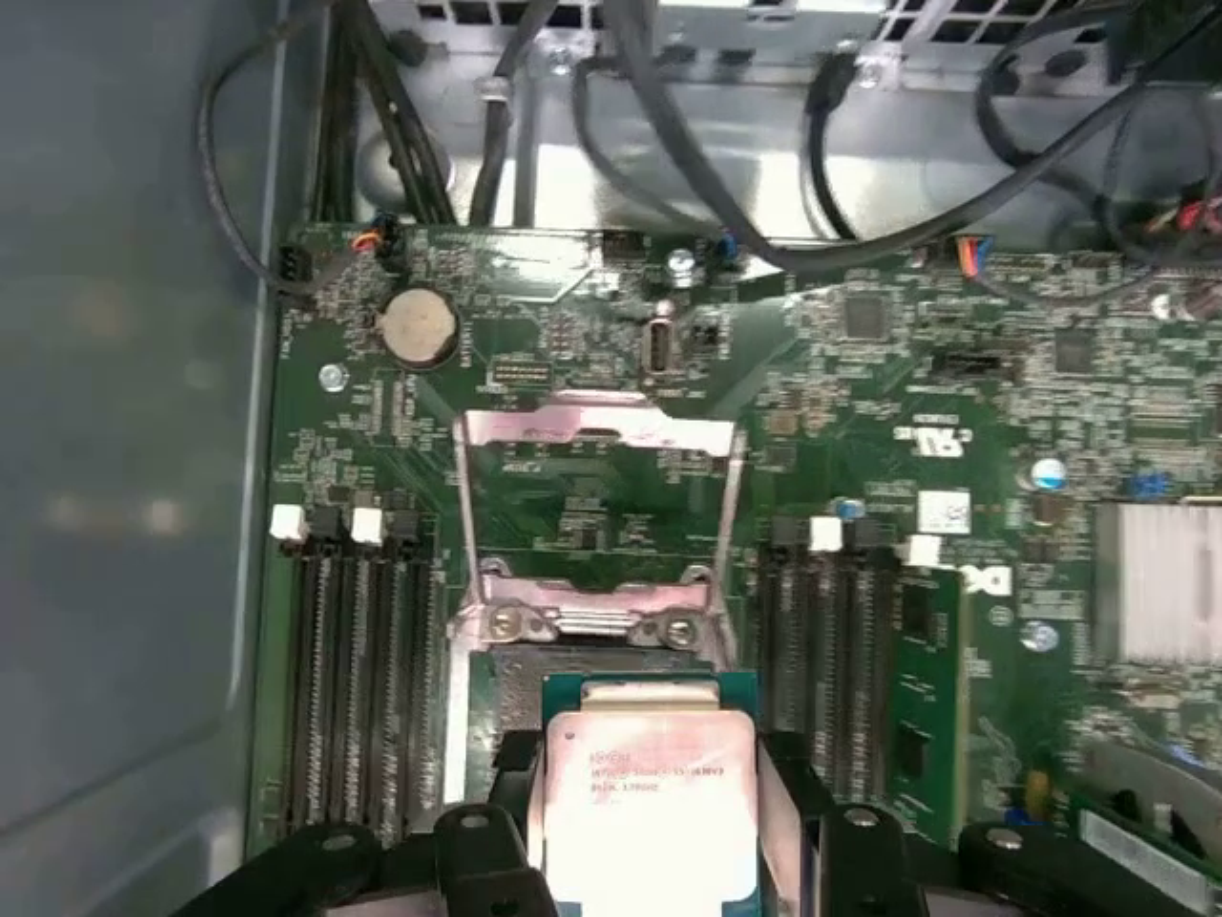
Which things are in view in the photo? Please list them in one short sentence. In view are a circuit board, a processor held by a black gripper, a coin battery, memory slots, a metal frame, a heat sink and several cables.
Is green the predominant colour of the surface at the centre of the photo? Yes, it is green.
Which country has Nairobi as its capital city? Kenya.
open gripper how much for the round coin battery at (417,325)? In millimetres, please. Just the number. 23
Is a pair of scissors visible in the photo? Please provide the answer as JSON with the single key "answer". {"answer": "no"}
